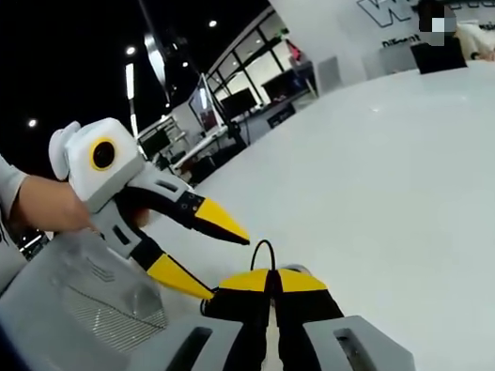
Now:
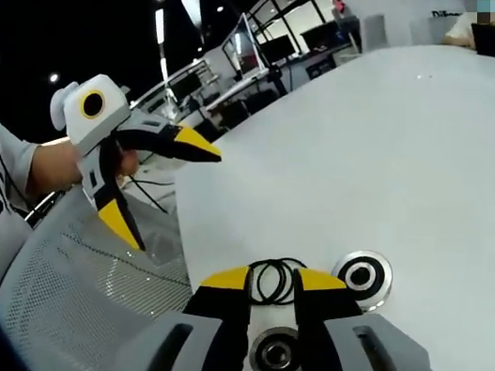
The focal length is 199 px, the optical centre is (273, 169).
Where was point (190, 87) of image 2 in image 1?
[159, 145]
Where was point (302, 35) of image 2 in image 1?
[263, 86]
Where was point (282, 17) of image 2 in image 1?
[243, 69]
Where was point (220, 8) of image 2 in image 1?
[185, 64]
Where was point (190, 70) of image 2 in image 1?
[158, 127]
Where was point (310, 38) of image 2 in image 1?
[270, 89]
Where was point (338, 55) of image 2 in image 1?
[297, 103]
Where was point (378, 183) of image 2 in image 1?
[311, 213]
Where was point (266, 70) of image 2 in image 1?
[225, 128]
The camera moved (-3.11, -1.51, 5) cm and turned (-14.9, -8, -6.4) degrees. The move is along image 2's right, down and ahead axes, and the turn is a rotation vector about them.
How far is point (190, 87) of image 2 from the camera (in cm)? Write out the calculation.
Same point in image 1: (159, 145)
Lens distortion: too large to triangulate
Depth by eye ≈ 317.6 cm
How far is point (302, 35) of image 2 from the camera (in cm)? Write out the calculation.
Same point in image 1: (263, 86)
Lens distortion: too large to triangulate
Depth by eye ≈ 283.3 cm
